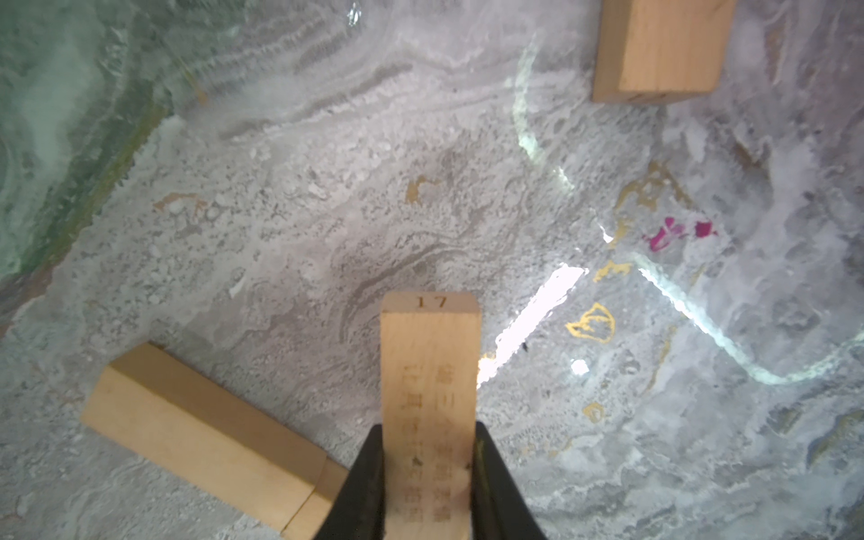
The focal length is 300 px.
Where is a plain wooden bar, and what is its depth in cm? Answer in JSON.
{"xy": [163, 411], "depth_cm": 9.6}
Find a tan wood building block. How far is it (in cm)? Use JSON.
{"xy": [661, 49], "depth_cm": 7.2}
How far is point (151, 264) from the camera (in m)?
0.099
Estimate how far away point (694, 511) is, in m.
0.126
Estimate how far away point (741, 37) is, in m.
0.084
